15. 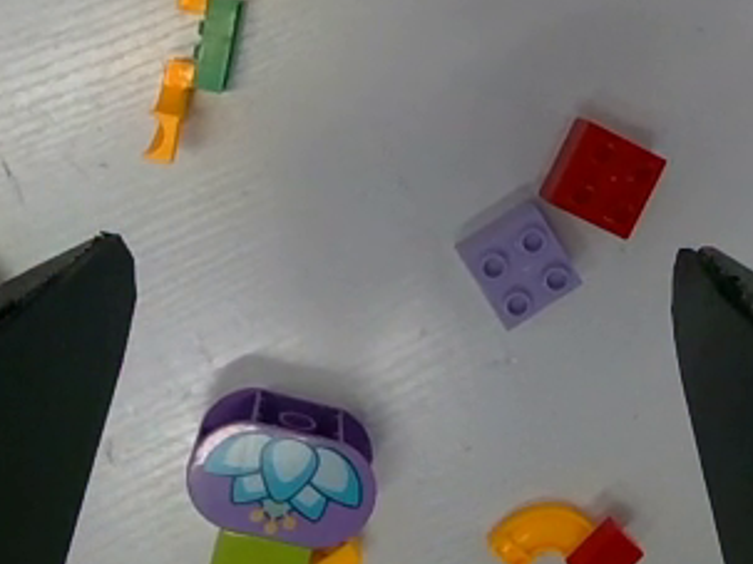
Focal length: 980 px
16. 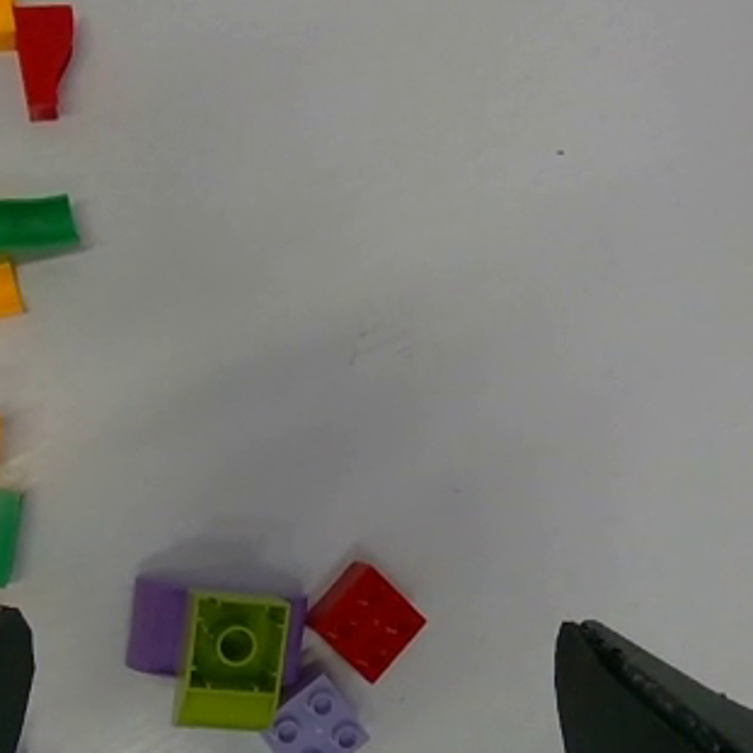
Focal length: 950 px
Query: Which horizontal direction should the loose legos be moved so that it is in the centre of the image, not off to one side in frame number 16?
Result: Right.
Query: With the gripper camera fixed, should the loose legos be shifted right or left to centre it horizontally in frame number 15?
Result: Left.
